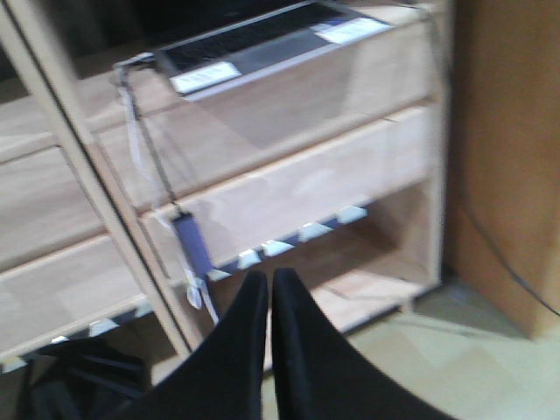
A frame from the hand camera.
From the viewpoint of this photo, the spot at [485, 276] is 112.7 cm away.
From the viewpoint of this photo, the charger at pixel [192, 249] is 70.7 cm away.
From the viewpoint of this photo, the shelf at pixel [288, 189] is 76.4 cm away.
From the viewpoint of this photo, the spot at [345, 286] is 113.3 cm away.
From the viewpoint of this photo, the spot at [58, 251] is 65.5 cm away.
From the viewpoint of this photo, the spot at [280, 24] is 70.2 cm away.
